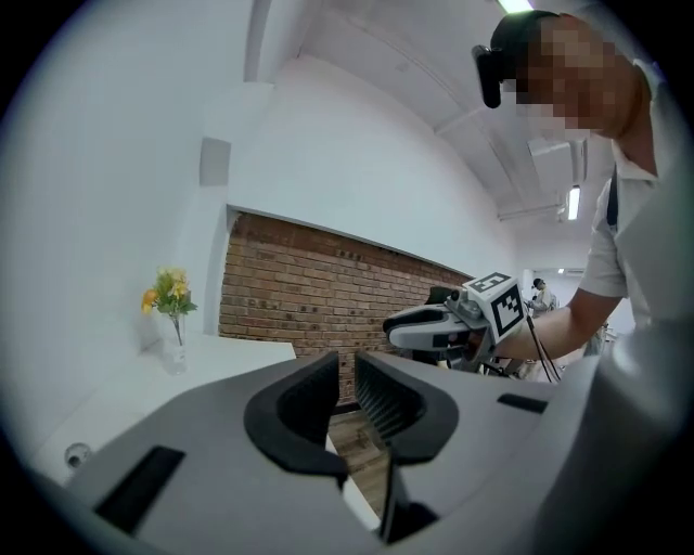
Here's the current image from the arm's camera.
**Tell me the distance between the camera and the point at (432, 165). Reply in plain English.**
Maybe 1.39 m.

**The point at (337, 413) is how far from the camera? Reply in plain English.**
About 1.16 m from the camera.

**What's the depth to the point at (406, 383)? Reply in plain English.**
Maybe 0.07 m.

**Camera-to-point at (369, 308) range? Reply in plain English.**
1.26 m, roughly.

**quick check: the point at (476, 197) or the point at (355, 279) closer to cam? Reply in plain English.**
Should be the point at (355, 279).

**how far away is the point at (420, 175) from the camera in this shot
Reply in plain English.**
Roughly 1.30 m.

